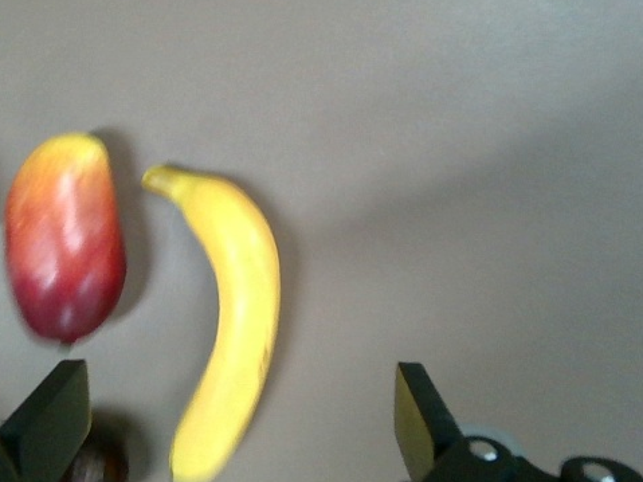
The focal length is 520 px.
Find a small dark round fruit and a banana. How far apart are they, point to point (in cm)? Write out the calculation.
Small dark round fruit: pixel (89, 474), depth ~ 29.1 cm
Banana: pixel (236, 313), depth ~ 28.5 cm
Offset across the image ~ 12.5 cm
Depth offset = 29.1 - 28.5 = 0.6 cm
Straight-line distance = sqrt(offset across the image**2 + depth offset**2) = sqrt(12.5**2 + 0.6**2) = 12.5 cm
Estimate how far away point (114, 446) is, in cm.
31.4
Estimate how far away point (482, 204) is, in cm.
30.8
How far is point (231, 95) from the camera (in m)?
0.318
